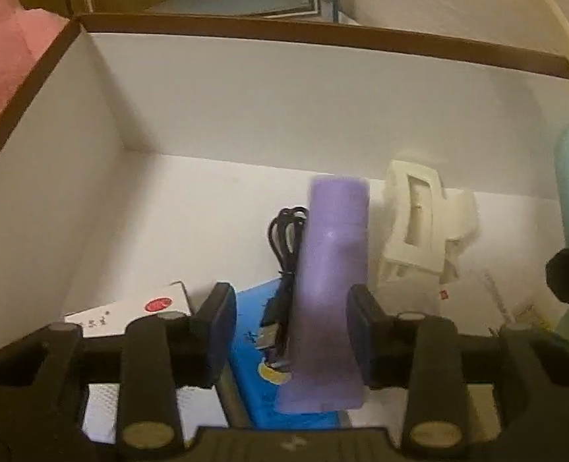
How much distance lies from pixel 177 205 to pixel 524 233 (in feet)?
0.725

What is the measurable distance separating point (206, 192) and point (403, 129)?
0.128 meters

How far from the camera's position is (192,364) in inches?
4.27

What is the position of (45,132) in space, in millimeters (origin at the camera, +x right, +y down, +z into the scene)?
(-123, -48, 228)

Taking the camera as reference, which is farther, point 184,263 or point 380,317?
point 184,263

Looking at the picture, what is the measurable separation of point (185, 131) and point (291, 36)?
4.19 inches

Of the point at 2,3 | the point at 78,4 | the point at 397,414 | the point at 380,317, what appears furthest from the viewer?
the point at 78,4

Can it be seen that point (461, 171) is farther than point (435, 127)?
Yes

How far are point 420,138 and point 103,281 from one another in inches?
7.99

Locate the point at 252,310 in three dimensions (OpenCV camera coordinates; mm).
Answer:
(-18, 43, 265)

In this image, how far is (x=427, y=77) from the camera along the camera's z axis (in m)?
0.230

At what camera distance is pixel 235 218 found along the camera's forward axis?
30.0 cm

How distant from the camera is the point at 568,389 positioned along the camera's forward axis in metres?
0.066

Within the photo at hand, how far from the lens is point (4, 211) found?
205 millimetres

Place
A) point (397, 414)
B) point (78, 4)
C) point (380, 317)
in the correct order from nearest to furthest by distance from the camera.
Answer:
point (380, 317) < point (397, 414) < point (78, 4)

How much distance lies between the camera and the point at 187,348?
108 millimetres

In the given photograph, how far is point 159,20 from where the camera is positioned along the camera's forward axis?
233 millimetres

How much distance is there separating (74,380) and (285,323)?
15.8 centimetres

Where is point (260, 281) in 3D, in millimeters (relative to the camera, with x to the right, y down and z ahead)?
(-14, 29, 278)

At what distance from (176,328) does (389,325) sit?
0.049 meters

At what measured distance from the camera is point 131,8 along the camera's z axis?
34.5 centimetres

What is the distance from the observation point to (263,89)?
10.23 inches
